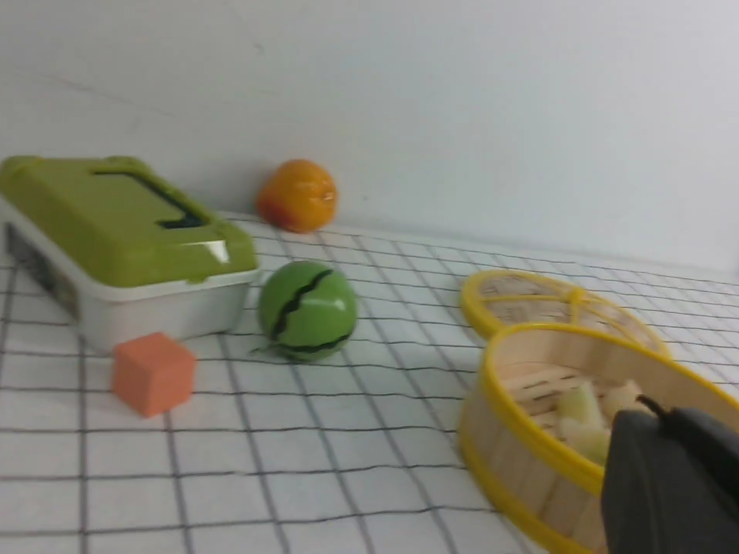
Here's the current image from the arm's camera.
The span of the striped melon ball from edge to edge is 2.8 inches.
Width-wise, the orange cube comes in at 2.1 inches.
